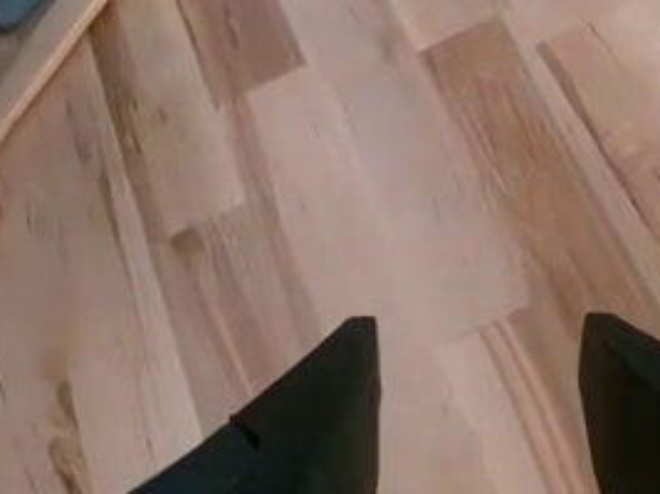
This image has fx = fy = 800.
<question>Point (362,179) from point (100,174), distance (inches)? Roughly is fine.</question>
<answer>Somewhere around 5 inches.</answer>
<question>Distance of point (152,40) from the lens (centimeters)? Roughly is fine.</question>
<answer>About 37 centimeters.</answer>
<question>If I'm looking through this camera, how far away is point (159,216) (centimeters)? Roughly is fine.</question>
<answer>Close to 34 centimeters.</answer>
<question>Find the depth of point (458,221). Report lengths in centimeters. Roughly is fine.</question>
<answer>Approximately 30 centimeters.</answer>
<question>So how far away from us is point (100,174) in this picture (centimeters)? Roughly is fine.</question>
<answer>I'd estimate 35 centimeters.</answer>
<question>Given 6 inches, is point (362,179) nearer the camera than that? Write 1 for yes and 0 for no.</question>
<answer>0</answer>
